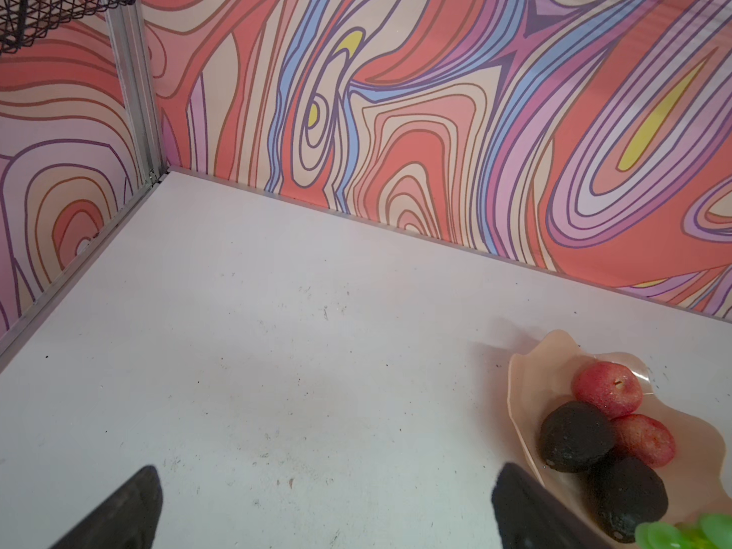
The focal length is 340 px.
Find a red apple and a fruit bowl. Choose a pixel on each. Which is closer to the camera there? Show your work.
Red apple: pixel (604, 384), depth ≈ 38.3 cm
Fruit bowl: pixel (544, 370), depth ≈ 42.1 cm
Comparison: 38.3 < 42.1
Answer: red apple
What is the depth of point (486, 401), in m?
0.418
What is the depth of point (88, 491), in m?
0.287
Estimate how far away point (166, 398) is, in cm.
34.7
